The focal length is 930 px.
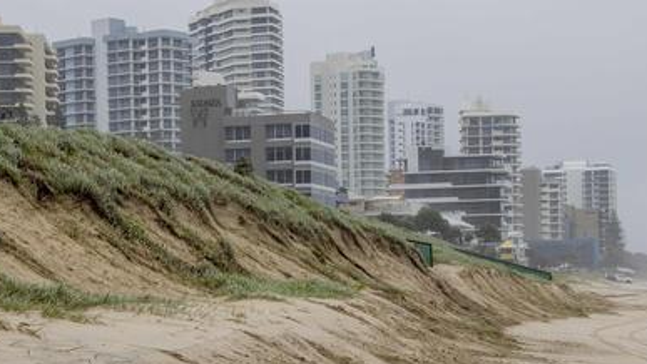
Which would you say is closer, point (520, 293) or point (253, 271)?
point (253, 271)

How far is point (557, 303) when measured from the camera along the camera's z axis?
39.0 metres

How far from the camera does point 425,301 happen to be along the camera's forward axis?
22387mm

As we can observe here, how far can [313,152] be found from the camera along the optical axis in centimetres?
7729

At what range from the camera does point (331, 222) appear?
87.6 ft

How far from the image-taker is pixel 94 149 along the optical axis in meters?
18.8

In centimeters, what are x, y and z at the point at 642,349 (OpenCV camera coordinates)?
(699, 368, 2041)

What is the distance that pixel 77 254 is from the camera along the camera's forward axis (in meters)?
13.4

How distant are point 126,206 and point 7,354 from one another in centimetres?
1038

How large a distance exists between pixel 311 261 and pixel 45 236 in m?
9.14

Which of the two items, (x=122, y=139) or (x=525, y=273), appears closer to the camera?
(x=122, y=139)

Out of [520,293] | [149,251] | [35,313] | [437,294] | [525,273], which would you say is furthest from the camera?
[525,273]

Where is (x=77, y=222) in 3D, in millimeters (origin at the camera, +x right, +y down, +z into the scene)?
(-3890, 648, 14600)

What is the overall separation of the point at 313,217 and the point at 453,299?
16.1 ft

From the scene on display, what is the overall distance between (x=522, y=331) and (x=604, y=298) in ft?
113

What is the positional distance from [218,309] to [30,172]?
5.10 meters

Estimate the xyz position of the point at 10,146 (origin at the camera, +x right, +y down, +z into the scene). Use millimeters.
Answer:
(-5154, -593, 15204)

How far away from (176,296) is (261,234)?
7835 millimetres

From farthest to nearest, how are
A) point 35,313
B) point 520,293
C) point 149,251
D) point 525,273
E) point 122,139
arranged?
point 525,273 > point 520,293 > point 122,139 > point 149,251 > point 35,313

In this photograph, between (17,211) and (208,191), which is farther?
(208,191)

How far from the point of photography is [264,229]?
21.6 metres

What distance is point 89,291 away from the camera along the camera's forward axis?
1217 cm

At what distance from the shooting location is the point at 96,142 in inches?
775
